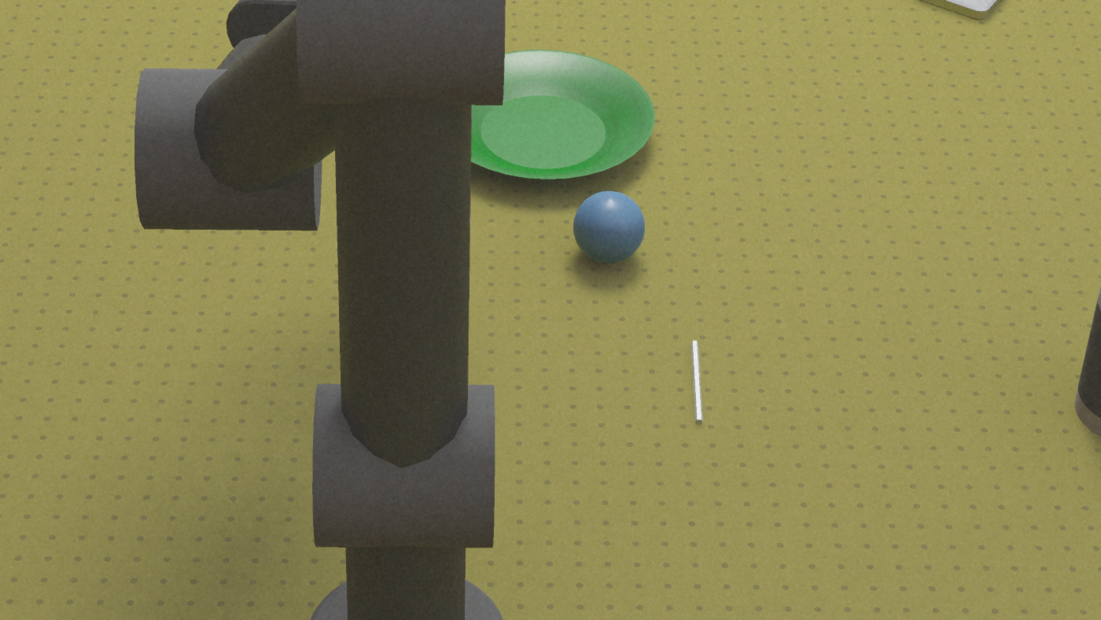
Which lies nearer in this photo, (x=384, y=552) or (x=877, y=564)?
(x=384, y=552)

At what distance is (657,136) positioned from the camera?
193.2 centimetres

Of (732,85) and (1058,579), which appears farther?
(732,85)

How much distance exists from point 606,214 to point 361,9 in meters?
0.620

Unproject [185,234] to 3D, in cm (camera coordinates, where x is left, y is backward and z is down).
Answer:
(26.8, -181.9, -5.5)

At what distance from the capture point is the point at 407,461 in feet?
4.404

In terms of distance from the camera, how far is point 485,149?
1902 millimetres

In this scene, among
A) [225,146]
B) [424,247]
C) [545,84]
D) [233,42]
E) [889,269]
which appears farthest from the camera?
[545,84]

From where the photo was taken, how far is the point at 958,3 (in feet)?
6.802

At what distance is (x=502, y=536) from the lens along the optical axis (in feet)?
5.220

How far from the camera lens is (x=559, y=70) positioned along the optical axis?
6.467 feet

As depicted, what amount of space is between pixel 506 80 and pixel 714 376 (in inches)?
14.44

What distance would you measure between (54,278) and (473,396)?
1.698ft

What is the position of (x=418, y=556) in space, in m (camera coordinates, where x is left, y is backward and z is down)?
(0.074, -1.388, 0.138)

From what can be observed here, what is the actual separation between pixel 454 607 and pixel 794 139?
635 mm

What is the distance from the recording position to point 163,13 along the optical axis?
2.042 meters

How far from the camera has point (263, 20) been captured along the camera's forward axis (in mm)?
1514

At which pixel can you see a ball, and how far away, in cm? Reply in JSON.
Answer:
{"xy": [609, 226], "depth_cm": 177.3}
